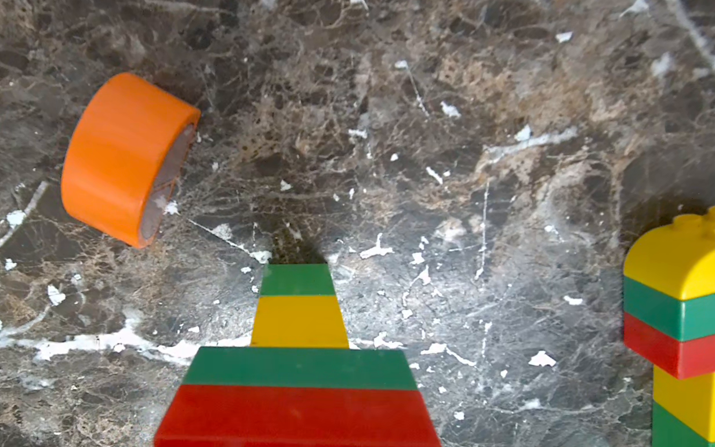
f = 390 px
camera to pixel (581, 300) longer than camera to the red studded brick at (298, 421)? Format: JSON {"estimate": true}
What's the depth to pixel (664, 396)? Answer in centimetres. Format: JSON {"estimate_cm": 23.0}
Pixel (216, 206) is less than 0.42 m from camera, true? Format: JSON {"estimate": true}
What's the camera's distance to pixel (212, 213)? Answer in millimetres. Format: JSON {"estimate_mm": 178}
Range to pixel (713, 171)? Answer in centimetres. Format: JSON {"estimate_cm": 21.6}
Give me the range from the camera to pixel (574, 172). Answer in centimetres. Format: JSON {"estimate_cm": 20.4}
